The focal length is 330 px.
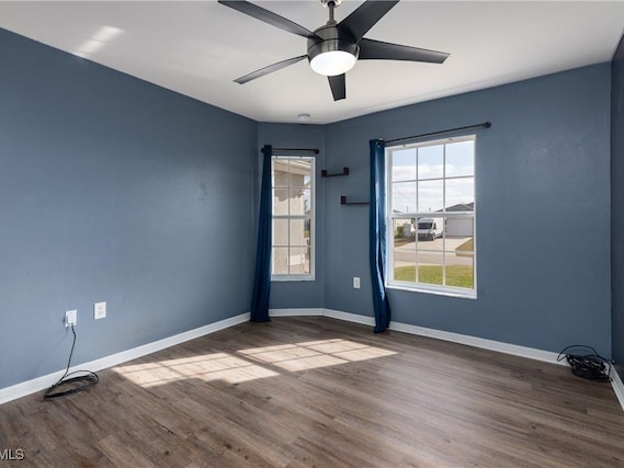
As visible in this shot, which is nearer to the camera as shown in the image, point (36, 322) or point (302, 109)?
point (36, 322)

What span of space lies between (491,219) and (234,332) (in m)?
2.89

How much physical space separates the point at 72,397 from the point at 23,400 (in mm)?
309

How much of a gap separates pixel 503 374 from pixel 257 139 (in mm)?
3580

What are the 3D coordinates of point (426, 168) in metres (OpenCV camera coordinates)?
(1.26, -0.73, 3.69)

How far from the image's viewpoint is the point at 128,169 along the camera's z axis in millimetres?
2858

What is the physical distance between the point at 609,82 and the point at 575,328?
2004 mm

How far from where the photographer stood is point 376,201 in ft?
12.3

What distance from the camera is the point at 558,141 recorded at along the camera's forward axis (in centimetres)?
289

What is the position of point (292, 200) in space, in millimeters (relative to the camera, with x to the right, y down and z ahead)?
(-271, -453, 4356)

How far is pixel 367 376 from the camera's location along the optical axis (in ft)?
8.61

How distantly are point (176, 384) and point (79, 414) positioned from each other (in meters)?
0.61

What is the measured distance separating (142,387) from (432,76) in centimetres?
348

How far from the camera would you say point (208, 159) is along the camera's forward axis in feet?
11.8

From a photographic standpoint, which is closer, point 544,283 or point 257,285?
point 544,283

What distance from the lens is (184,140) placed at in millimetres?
3338

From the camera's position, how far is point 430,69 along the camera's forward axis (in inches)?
110

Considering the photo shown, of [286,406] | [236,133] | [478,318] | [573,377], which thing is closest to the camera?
[286,406]

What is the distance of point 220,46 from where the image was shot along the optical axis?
2381mm

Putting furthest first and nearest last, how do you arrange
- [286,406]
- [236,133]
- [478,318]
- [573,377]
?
[236,133] > [478,318] > [573,377] > [286,406]

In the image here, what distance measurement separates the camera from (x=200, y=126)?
3.49m

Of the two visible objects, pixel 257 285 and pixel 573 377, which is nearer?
pixel 573 377

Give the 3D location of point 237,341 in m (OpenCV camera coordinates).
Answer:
(-0.77, 1.10, 3.34)
